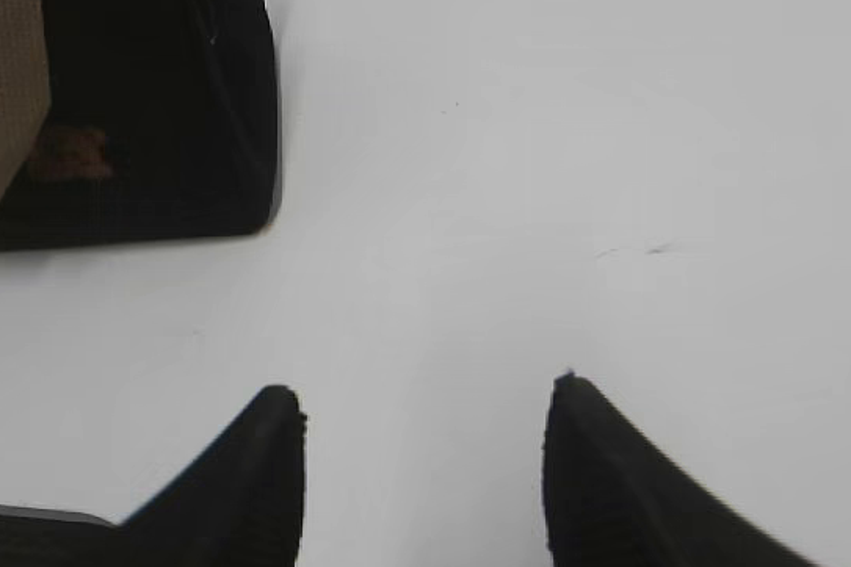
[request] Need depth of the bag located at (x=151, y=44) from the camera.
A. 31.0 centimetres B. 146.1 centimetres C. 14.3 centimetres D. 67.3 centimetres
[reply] A
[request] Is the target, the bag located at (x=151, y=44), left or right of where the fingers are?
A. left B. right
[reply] A
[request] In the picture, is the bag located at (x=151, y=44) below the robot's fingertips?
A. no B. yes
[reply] A
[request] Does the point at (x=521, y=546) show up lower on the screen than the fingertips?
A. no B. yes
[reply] B
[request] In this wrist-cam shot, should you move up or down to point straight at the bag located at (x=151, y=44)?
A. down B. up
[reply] B
